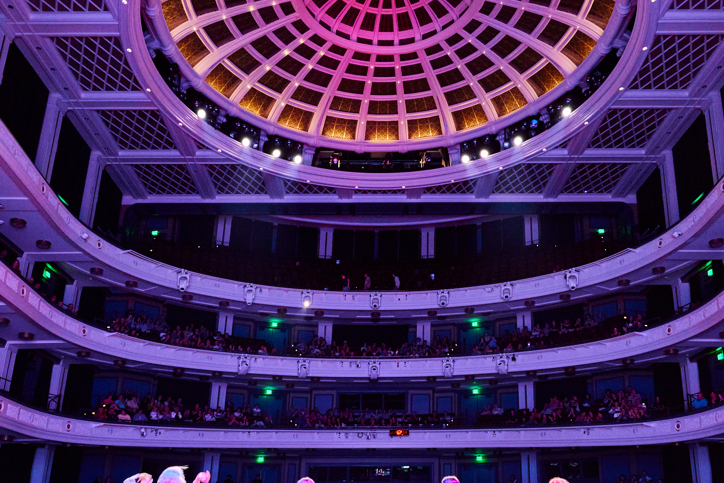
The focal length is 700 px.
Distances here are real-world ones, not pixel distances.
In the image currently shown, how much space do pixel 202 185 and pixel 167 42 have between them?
31.5ft

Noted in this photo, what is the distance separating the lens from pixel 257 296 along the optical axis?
3240 centimetres

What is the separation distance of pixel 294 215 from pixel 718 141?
19.5m

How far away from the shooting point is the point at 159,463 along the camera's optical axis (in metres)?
30.6

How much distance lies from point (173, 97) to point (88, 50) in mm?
3219

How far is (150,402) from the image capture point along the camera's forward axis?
2860cm

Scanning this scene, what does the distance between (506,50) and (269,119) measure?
33.0 ft

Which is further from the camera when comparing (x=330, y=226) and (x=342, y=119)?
(x=330, y=226)

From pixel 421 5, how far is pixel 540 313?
15.1 meters

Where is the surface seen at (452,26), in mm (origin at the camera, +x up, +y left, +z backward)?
(8411, -3580, -27596)

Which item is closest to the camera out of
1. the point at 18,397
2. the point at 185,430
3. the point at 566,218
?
the point at 18,397

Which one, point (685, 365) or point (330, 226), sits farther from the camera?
point (330, 226)

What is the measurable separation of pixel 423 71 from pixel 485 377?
44.3 ft

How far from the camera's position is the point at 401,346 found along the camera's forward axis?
32.1 meters

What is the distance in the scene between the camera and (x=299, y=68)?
96.0ft

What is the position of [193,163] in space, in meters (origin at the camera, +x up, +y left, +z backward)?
(3.27, 7.05, -30.11)

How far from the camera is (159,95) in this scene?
24654mm

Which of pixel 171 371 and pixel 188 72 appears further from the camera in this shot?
pixel 171 371

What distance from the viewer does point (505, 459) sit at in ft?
102

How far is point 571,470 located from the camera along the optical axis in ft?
95.4

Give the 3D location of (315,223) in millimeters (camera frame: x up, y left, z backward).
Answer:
(952, 2396, -36920)

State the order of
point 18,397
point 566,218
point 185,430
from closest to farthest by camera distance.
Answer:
point 18,397
point 185,430
point 566,218

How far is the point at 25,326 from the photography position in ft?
76.5
